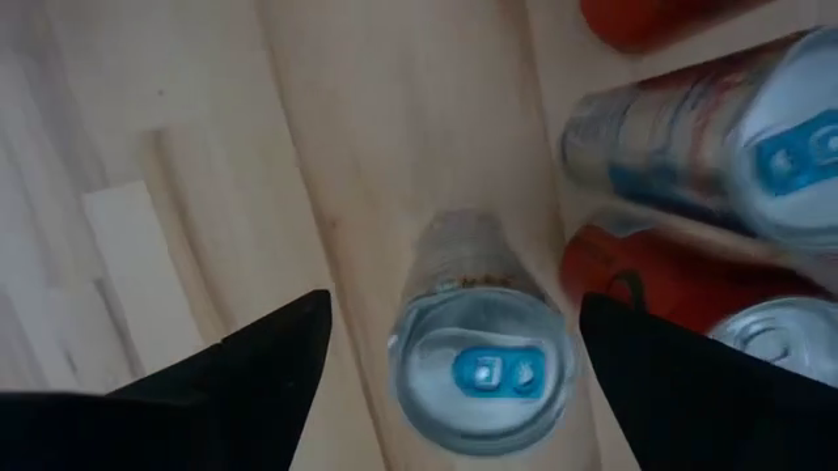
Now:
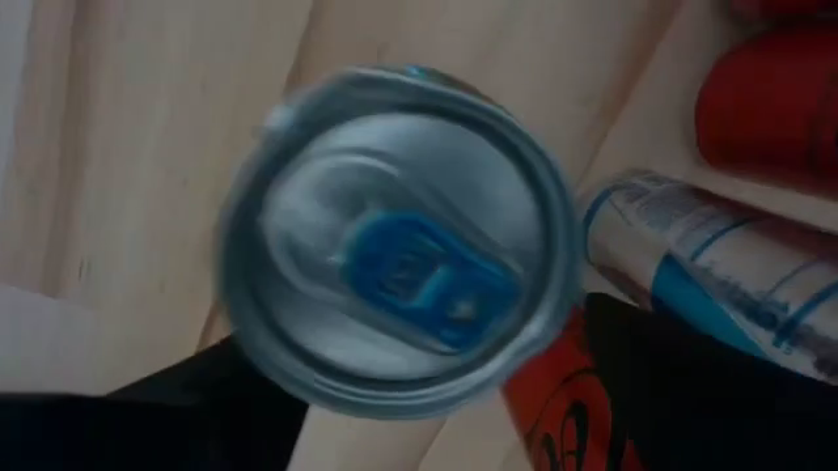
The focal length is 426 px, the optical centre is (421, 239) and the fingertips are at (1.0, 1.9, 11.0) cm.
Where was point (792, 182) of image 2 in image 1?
[688, 25]
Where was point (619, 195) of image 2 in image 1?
[571, 133]
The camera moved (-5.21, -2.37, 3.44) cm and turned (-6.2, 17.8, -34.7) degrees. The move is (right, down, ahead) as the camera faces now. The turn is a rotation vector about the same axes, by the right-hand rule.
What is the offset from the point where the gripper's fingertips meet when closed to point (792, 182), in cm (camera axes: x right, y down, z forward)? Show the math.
Match in image 1: (688, 25)
Lens distortion: small
Without the rotation = (688, 25) rotated by (6.2, -17.8, 34.7) degrees = (615, 142)
Shift in x = 615 - 792 = -177 px
Pixels from centre = 615 - 421 = 194 px
Depth = (focal length · move right - pixels from centre · move ahead) / shift = (426 · (-5.21) - 194 · 3.44) / (-177) = (-2219.46 - 667.36) / (-177) = -2886.82 / (-177) = 16.3 cm
Right of the camera ≈ 14.4 cm
Down from the camera ≈ -2.2 cm
Offset = (right, down, depth) - fingertips = (14.4, -2.2, 16.3) - (1.0, 1.9, 11.0) = (13.4, -4.1, 5.3) cm
Between the fingers? no
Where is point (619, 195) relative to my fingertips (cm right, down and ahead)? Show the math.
Match in image 1: (571, 133)
Lens distortion: small
Without the rotation = (571, 133) rotated by (6.2, -17.8, 34.7) degrees = (486, 157)
Shift in x = 486 - 619 = -133 px
Pixels from centre = 486 - 421 = 65 px
Depth = (focal length · move right - pixels from centre · move ahead) / shift = (426 · (-5.21) - 65 · 3.44) / (-133) = (-2219.46 - 223.6) / (-133) = -2443.06 / (-133) = 18.4 cm
Right of the camera = (x - centre x) · depth / focal length = (619 - 421) · 18.4 / 426 = 8.6 cm
Down from the camera = (y - centre y) · depth / focal length = (195 - 239) · 18.4 / 426 = -1.9 cm
Offset = (right, down, depth) - fingertips = (8.6, -1.9, 18.4) - (1.0, 1.9, 11.0) = (7.6, -3.8, 7.4) cm
Between the fingers? no
